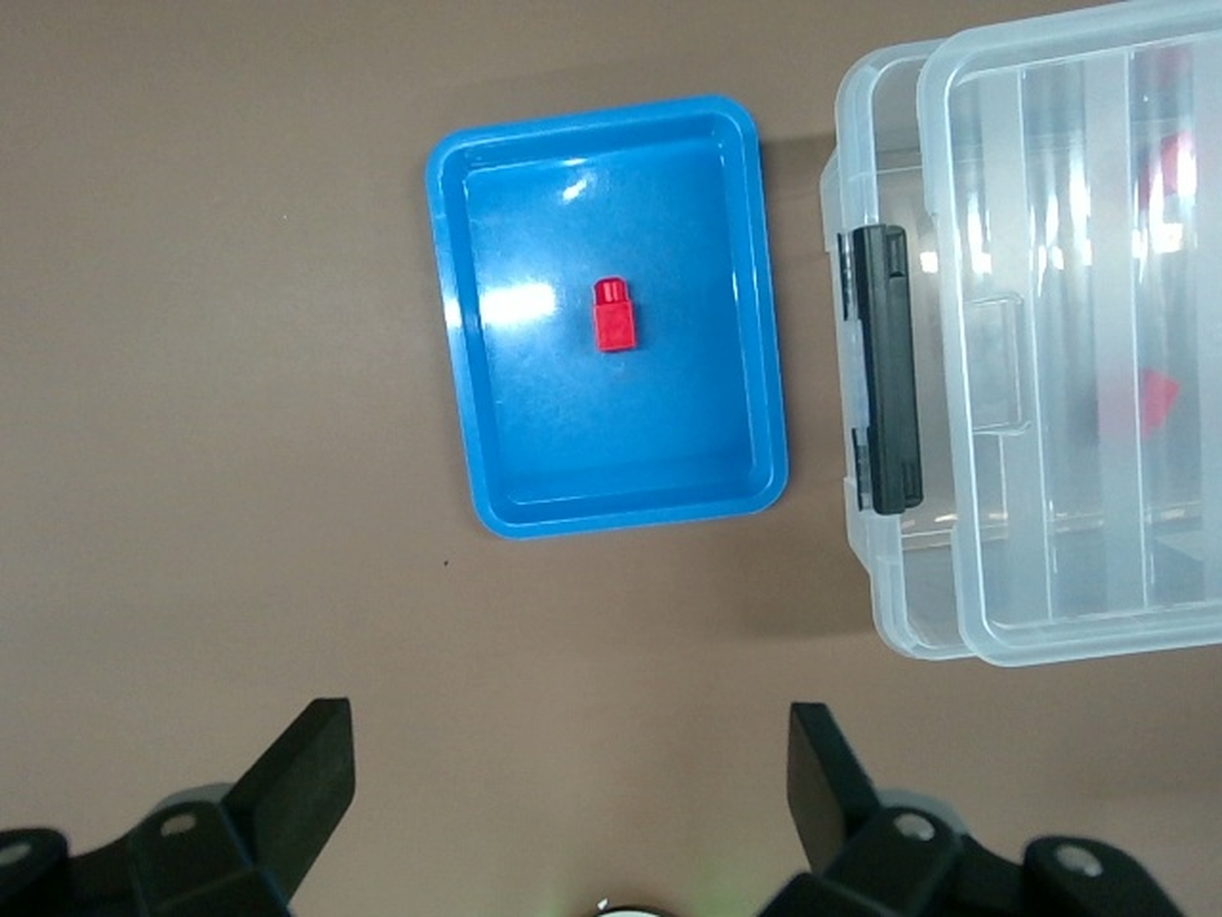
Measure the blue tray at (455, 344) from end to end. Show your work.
Real size ≈ 33.4 cm
Edge pixels: (586, 113), (638, 526)
Size in pixels = √((638 - 586)² + (526 - 113)²) = 416 px
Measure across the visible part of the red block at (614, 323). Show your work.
Real size ≈ 6.0 cm
Edge pixels: (610, 277), (617, 351)
Size in pixels = √((617 - 610)² + (351 - 277)²) = 74 px
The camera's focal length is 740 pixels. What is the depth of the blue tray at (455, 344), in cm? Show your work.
Distance = focal length · real size / size in pixels = 740 · 33.4 / 416 = 59.4 cm
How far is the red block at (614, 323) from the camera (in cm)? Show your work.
Distance = focal length · real size / size in pixels = 740 · 6.0 / 74 = 60.0 cm
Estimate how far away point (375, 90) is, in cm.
60.3
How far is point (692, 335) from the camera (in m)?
0.626
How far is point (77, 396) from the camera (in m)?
0.646
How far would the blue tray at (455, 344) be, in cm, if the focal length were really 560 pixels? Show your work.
Distance = focal length · real size / size in pixels = 560 · 33.4 / 416 = 45.0 cm
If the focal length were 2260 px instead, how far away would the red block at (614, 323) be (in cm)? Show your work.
Distance = focal length · real size / size in pixels = 2260 · 6.0 / 74 = 183.2 cm
